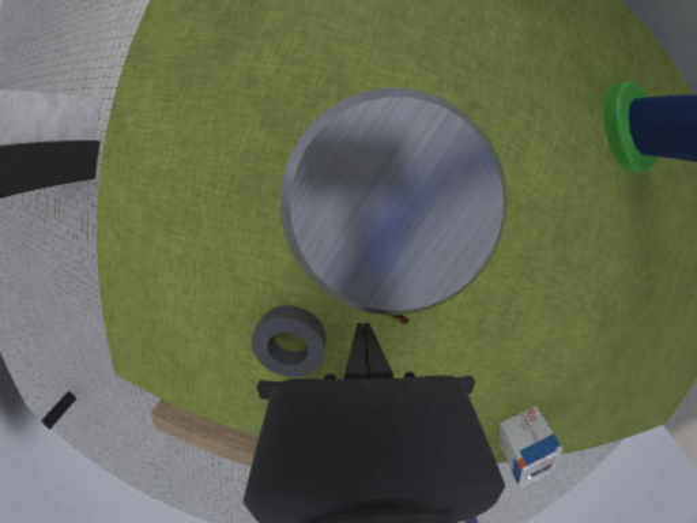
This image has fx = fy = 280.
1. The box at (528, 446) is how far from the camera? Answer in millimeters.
217 mm.
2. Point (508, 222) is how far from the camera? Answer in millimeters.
190 mm.
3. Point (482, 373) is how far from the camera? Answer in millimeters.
237 mm.
